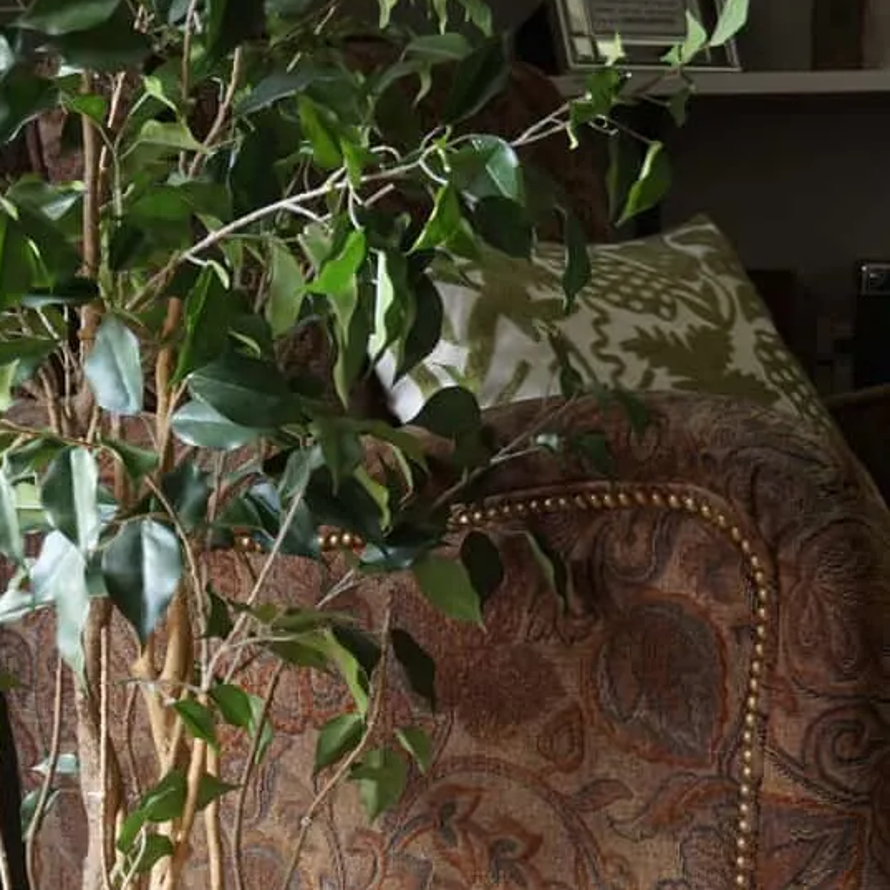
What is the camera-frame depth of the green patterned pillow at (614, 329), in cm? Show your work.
Edges: (377, 369), (808, 378)
Real span across the line of sight ≈ 32.1 cm
Span in pixels = √((808 − 377)² + (378 − 369)²) = 431 px
Focal length ≈ 3910 px
Depth = focal length × real span / span in pixels = 3910 × 32.1 / 431 = 291.2 cm
